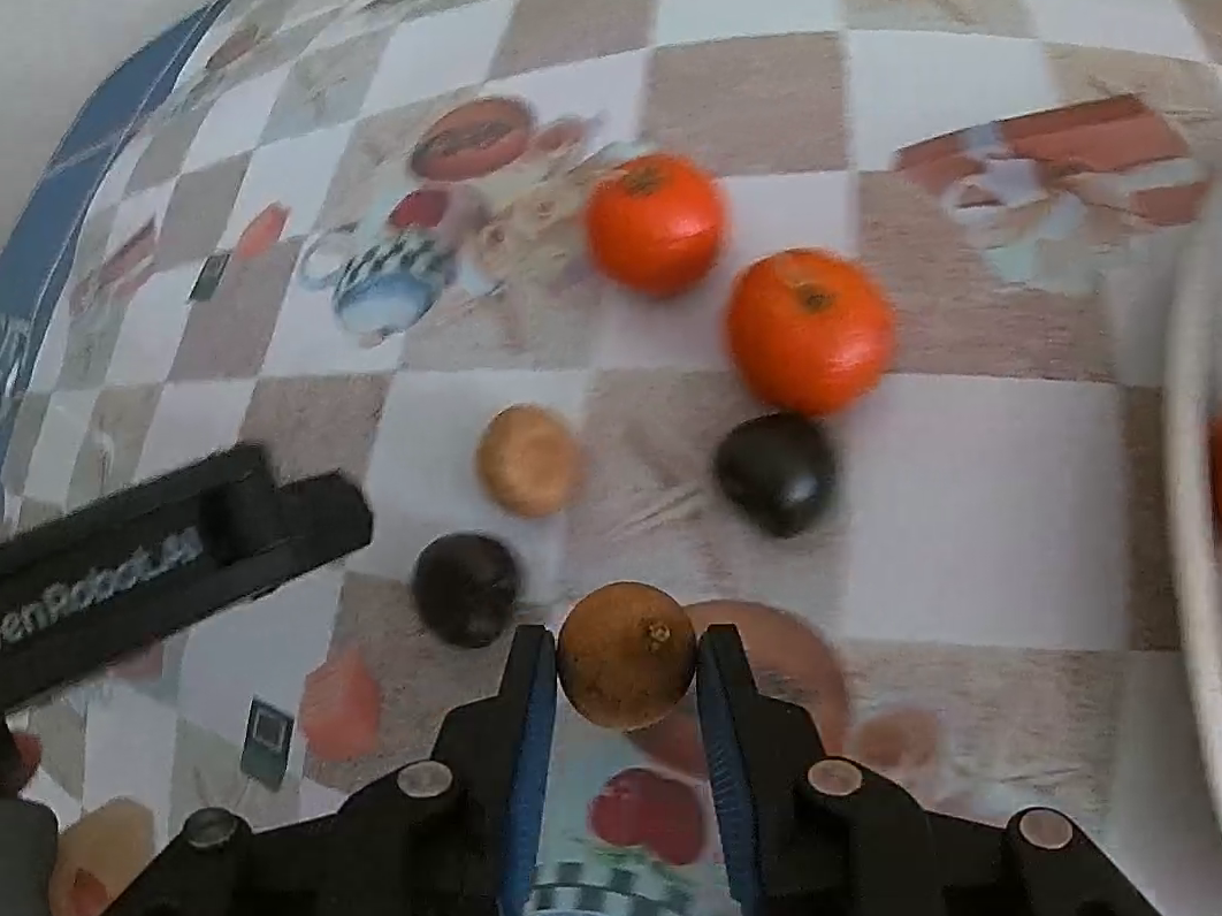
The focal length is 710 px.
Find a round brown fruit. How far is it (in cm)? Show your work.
Position in the image: (624, 642)
Endpoints: (627, 582), (627, 730)
Span in the image = 730 - 582 = 148 px
True span: about 2.6 cm
Distance from the camera = focal length * true span / span in the image = 710 * 2.6 / 148 = 12.5 cm
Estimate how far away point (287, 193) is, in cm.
26.2
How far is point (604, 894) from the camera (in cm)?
13.6
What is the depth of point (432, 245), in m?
0.219
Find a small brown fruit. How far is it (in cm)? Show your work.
Position in the image: (528, 460)
Endpoints: (505, 508), (553, 412)
Span in the image = sqrt((553 - 505)^2 + (508 - 412)^2) = 107 px
True span: about 2.5 cm
Distance from the camera = focal length * true span / span in the image = 710 * 2.5 / 107 = 16.6 cm
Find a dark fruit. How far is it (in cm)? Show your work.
Position in the image: (464, 580)
Endpoints: (452, 643), (476, 534)
Span in the image = sqrt((476 - 452)^2 + (643 - 534)^2) = 112 px
True span: about 2.5 cm
Distance from the camera = focal length * true span / span in the image = 710 * 2.5 / 112 = 15.8 cm
